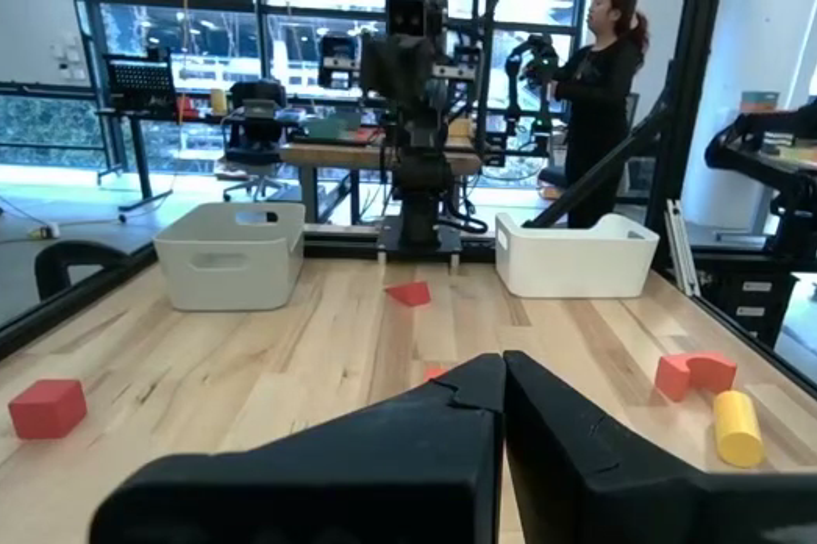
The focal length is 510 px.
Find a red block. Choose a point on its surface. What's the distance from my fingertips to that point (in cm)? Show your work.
Where the fingertips would meet: pixel (500, 375), depth ≈ 11.0 cm
Red block: pixel (47, 408), depth ≈ 34.7 cm
Ahead = object depth − fingertip depth = 34.7 − 11.0 = 23.7 cm
Right of the fingertips ≈ -29.2 cm
Down from the fingertips ≈ 6.6 cm
Distance = √(ahead² + right² + down²) = √(23.7² + (-29.2)² + 6.6²) = 38.2 cm
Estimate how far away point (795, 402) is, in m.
0.45
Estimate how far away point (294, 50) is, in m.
3.93
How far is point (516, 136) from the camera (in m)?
2.64
